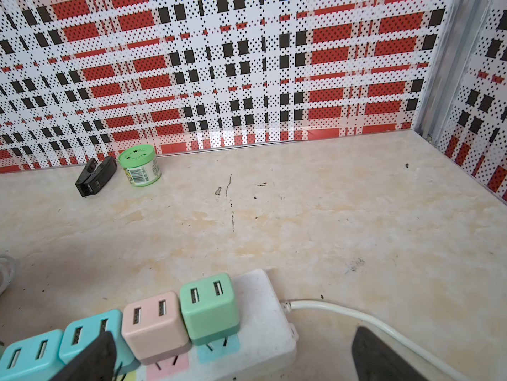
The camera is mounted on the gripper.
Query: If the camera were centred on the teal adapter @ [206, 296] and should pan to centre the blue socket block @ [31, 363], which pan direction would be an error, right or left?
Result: right
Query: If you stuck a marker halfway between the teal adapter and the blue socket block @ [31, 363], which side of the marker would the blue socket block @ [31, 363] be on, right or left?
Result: left
